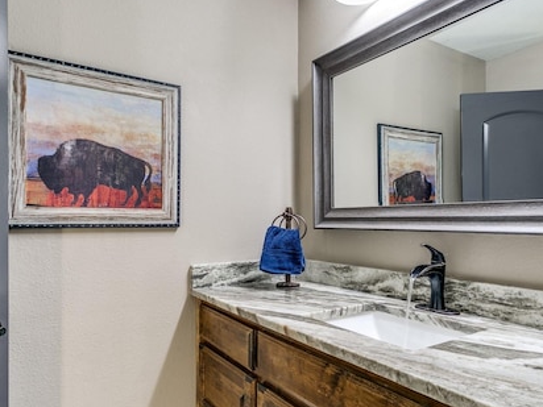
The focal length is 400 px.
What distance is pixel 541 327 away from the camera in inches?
40.3

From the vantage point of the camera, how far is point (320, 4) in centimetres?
200

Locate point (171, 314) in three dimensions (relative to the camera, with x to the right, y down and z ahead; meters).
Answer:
(-0.42, 0.48, 1.77)

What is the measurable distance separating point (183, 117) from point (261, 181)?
1.53 ft

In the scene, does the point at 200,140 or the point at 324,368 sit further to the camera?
the point at 200,140

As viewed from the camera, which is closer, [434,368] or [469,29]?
[434,368]

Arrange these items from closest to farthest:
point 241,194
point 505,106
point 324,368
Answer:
point 324,368, point 505,106, point 241,194

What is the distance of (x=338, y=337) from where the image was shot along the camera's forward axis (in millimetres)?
977

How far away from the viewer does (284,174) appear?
2.09 metres

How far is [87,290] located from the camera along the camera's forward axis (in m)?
1.61

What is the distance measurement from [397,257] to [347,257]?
0.97 ft

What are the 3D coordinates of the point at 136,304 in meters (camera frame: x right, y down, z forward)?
(-0.55, 0.42, 1.70)

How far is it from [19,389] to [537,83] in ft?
6.46

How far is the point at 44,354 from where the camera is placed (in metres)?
1.53

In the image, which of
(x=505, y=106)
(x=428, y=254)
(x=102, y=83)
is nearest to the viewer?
(x=505, y=106)

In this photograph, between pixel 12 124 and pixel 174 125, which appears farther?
pixel 174 125

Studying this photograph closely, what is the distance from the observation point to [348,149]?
1.79 meters

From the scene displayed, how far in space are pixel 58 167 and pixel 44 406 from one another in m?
0.87

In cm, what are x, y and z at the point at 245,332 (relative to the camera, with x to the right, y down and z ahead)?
(-8, 44, 135)

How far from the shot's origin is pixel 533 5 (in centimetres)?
112

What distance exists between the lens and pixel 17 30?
153 centimetres

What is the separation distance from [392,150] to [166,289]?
3.64ft

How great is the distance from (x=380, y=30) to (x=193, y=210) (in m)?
1.08
